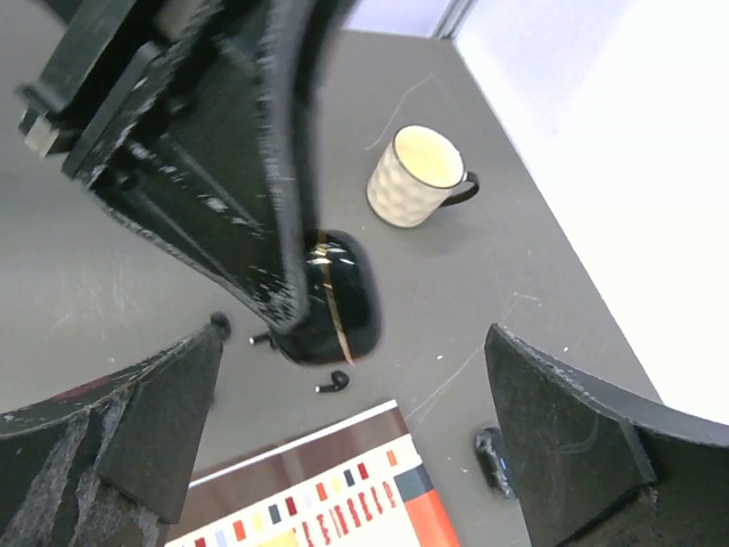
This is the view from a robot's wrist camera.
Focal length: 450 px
Which one is more in the foreground, the spot at pixel (501, 81) or the spot at pixel (310, 499)? spot at pixel (310, 499)
When you look at this picture and think about how far things are from the camera, which would you say is nearer, the spot at pixel (437, 123) or the spot at pixel (101, 434)? spot at pixel (101, 434)
Need depth of the spot at pixel (662, 301) from the camera. I need it in centimeters. Just the number. 58.7
What's the distance from my viewpoint to the spot at pixel (429, 360) in centimeters? Just the number. 47.0
Is the spot at pixel (0, 212) more distant from the camera than 20 cm? Yes.
